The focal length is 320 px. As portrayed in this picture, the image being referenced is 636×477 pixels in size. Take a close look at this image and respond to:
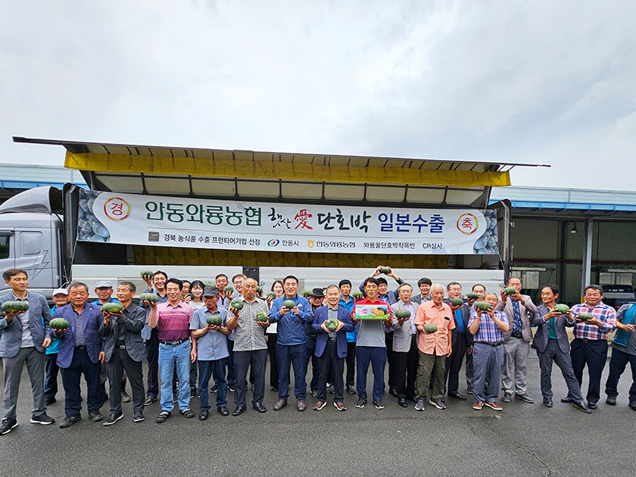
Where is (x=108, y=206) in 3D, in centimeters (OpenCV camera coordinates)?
(-450, -69, 681)

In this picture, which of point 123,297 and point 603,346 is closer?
point 123,297

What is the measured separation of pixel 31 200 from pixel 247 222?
459 cm

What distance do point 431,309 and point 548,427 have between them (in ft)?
5.97

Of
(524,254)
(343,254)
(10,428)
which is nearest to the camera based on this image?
(10,428)

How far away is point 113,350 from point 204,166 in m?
4.23

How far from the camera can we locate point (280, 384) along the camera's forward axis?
13.9 feet

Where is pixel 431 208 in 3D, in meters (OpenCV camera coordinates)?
(2.81, -0.74, 8.10)

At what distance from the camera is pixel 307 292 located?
507cm

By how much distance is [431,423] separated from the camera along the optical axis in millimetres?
3925

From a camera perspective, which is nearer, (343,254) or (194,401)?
(194,401)

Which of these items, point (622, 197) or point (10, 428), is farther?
point (622, 197)

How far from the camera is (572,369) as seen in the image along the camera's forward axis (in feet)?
15.0

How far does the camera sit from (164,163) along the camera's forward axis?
267 inches

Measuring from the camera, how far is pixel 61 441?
3385 millimetres

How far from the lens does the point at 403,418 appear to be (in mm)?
4043

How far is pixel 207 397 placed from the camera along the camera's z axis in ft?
13.0

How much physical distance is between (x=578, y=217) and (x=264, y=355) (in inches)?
527

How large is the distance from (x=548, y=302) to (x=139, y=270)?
710cm

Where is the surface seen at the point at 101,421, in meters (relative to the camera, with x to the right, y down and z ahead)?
(-2.60, 2.19, 3.80)

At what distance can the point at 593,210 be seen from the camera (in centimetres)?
1092

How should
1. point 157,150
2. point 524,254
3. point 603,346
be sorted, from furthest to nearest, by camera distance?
point 524,254, point 157,150, point 603,346

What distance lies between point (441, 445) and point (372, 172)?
17.7 feet
